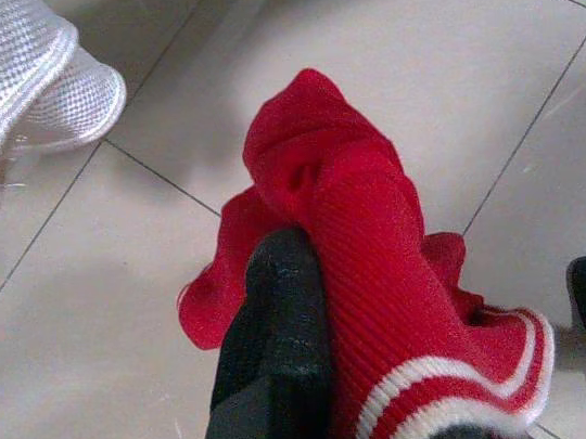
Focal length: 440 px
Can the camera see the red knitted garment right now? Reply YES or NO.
YES
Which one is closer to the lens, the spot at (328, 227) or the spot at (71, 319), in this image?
the spot at (328, 227)
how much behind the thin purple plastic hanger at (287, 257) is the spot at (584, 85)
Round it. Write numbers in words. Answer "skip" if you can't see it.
skip
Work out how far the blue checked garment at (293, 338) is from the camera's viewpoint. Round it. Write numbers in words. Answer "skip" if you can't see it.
skip
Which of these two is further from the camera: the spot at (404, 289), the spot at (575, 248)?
the spot at (575, 248)
